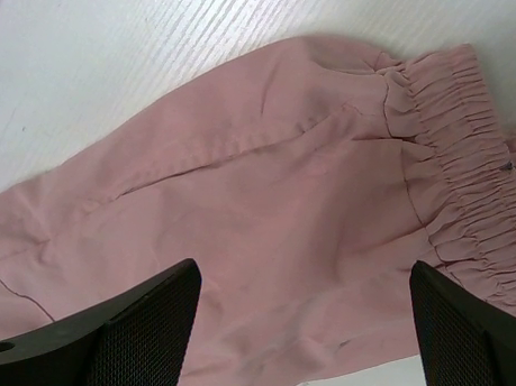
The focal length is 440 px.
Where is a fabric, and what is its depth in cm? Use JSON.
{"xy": [317, 165], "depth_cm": 23.7}
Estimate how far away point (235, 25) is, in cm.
23.0
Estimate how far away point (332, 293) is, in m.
0.252
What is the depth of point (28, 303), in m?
0.333
